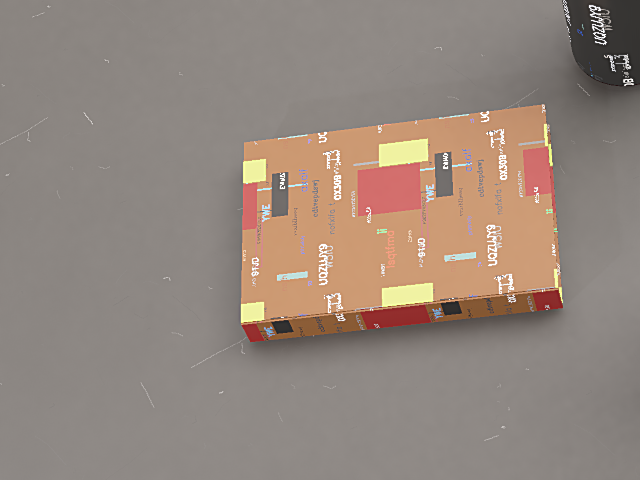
Depth estimate for the book near (399, 225), please. A rough figure will do.
Estimated at 1.2 m.
What is the distance between the camera and the surface at (228, 55)? A rough figure will do.
It's about 1.3 m away.
What distance is the surface at (602, 377) from the camera at? A rough figure will do.
Around 1.1 m.
Does the surface at (516, 82) sit beyond the 2.7 m mark from the camera?
no
Depth to the surface at (255, 256), please. A rough figure will do.
1.2 m from the camera.
